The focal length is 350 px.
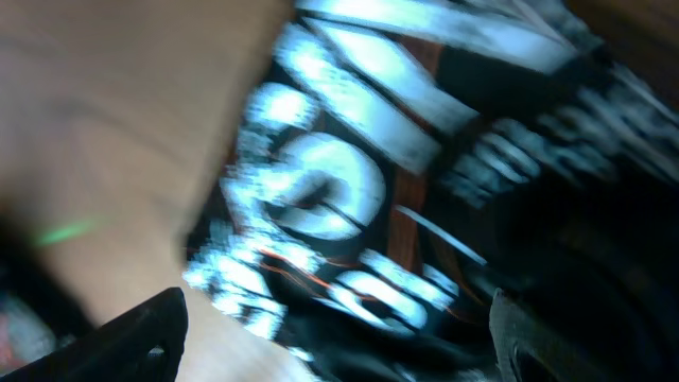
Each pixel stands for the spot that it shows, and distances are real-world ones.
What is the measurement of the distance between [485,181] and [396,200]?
0.026 metres

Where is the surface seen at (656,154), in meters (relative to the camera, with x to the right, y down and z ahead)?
(0.077, -0.008, 0.082)

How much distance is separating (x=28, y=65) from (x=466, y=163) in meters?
0.280

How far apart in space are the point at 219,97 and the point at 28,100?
167 millimetres

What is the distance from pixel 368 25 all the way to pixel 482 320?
9.9 centimetres

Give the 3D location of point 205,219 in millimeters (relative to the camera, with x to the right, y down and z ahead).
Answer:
(-61, 14, 161)

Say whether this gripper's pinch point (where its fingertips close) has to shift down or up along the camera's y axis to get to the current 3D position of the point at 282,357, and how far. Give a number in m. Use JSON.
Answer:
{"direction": "down", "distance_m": 0.067}

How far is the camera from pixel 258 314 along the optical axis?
0.156 meters

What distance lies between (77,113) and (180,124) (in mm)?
88

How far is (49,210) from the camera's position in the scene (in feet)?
0.878

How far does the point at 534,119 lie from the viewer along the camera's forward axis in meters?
0.085

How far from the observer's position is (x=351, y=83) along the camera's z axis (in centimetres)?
9.3

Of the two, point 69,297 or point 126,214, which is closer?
point 126,214

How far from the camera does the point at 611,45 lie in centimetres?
10.6

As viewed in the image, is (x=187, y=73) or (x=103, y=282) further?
(x=103, y=282)

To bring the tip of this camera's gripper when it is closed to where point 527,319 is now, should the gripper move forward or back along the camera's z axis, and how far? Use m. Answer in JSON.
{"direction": "back", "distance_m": 0.017}

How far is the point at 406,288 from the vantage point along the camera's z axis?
0.116m

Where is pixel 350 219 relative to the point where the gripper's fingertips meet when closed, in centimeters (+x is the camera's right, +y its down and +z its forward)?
(0.5, -2.5, 1.4)

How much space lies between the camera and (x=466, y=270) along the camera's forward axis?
0.110m

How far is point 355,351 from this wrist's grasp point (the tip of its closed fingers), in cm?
4.9

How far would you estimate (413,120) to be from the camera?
0.300 feet

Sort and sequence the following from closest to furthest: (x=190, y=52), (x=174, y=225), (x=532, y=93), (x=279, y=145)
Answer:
1. (x=532, y=93)
2. (x=279, y=145)
3. (x=190, y=52)
4. (x=174, y=225)

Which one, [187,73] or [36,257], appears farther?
[36,257]

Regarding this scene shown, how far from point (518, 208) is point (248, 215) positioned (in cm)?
8.9

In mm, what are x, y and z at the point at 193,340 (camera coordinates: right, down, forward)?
(-101, 106, 242)

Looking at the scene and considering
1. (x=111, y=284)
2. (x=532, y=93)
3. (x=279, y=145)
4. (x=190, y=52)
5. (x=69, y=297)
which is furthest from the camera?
(x=69, y=297)

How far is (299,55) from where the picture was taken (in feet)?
0.317
